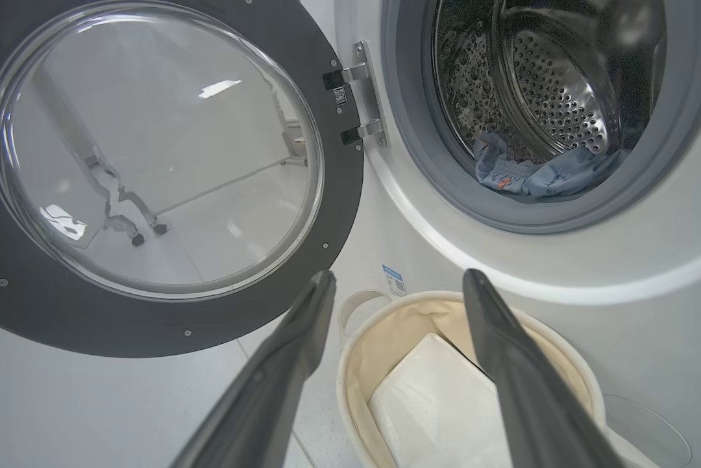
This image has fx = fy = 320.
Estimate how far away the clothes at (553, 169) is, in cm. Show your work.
Actual span ~ 15.9 cm
Edge pixels: (476, 160), (602, 176)
Span in the image = sqrt((602 - 476)**2 + (176 - 160)**2) = 127 px
Distance = focal length * actual span / span in the image = 320 * 15.9 / 127 = 40.1 cm
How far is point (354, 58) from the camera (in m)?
0.430
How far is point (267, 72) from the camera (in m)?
0.367
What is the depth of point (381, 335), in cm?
45.9
